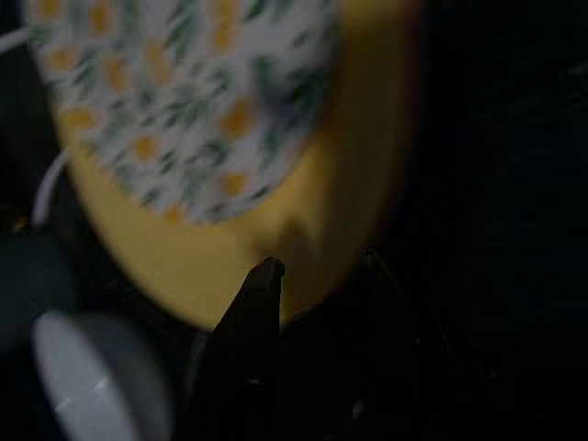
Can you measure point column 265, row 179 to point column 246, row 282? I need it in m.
0.056m
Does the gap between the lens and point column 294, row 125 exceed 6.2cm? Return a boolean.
true
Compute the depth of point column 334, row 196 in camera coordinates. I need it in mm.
124mm
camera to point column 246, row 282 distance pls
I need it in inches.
3.9in
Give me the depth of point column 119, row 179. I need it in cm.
21.0cm
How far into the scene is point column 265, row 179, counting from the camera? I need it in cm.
14.4cm
